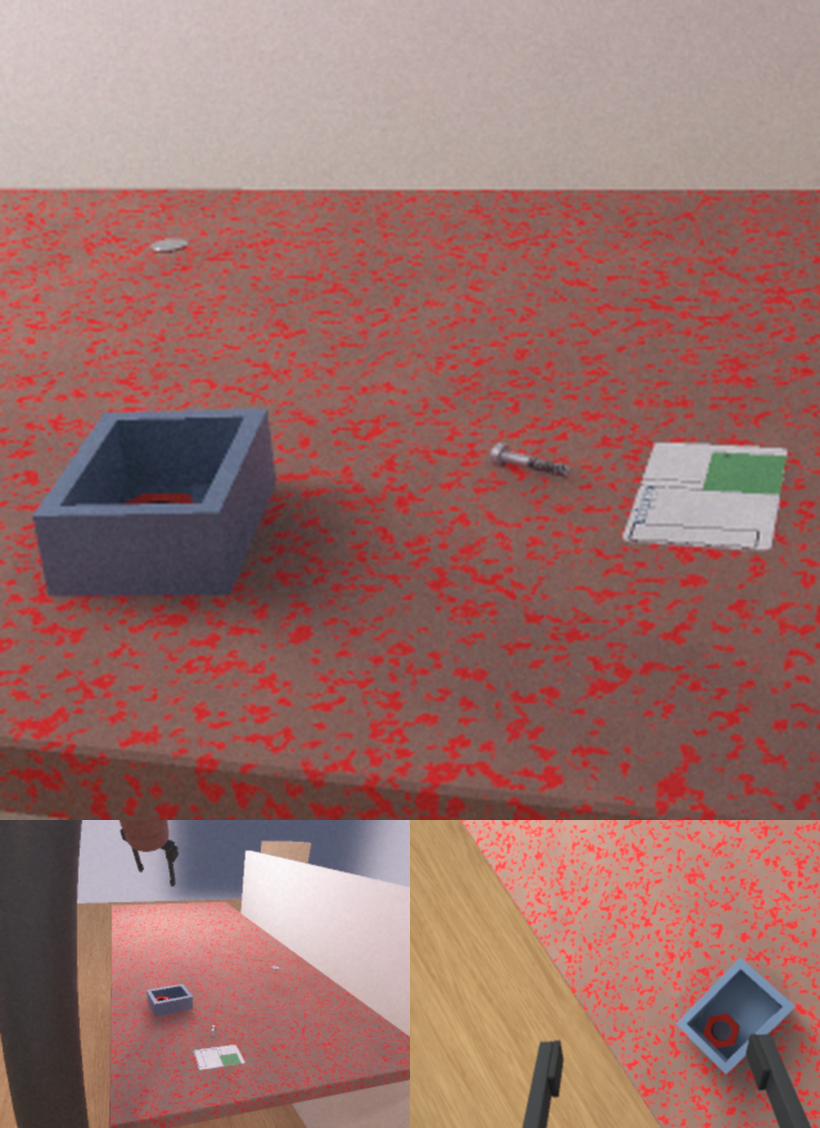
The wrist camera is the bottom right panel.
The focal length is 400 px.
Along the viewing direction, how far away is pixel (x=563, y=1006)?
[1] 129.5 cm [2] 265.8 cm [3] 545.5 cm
1
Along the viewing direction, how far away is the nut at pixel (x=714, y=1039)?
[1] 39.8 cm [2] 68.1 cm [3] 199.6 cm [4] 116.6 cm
1
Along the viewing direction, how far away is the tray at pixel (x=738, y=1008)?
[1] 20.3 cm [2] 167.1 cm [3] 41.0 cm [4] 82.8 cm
3
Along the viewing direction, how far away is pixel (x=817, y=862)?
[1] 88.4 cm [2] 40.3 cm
2
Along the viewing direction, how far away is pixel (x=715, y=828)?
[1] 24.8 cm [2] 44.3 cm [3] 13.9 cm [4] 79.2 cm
2
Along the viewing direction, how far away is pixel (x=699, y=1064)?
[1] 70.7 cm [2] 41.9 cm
2
